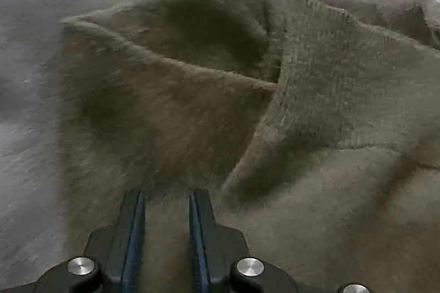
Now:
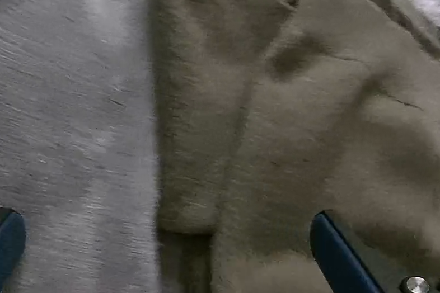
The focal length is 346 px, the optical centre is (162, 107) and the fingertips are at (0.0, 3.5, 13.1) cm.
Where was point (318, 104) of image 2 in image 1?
[309, 237]
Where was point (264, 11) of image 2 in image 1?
[228, 109]
